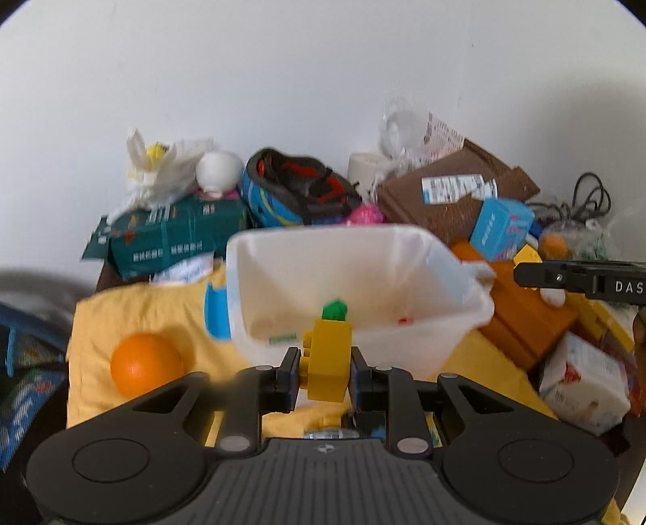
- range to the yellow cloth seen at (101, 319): 35.4 cm
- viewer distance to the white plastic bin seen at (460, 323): 27.9 cm
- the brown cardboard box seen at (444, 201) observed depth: 52.1 cm
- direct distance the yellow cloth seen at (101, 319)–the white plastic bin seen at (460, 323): 47.1 cm
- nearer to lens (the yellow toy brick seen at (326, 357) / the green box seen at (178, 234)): the yellow toy brick
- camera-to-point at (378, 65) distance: 57.7 cm
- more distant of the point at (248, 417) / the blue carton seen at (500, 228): the blue carton seen at (500, 228)
